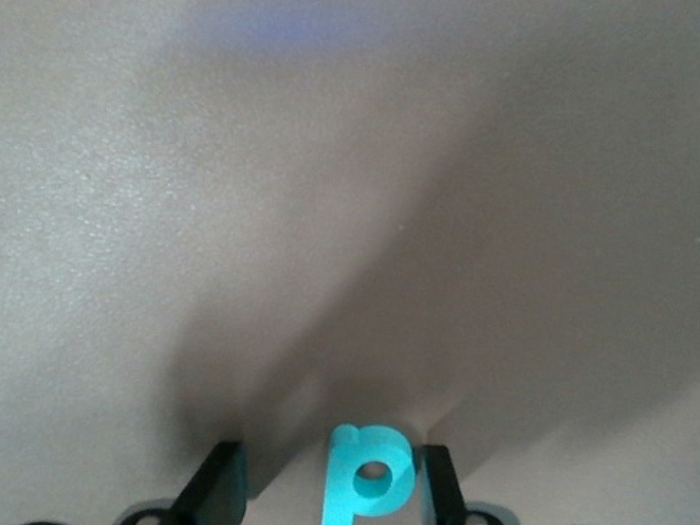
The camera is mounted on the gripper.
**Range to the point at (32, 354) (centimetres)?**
14.5

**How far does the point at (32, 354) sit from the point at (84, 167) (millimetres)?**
51

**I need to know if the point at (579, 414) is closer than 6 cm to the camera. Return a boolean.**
False

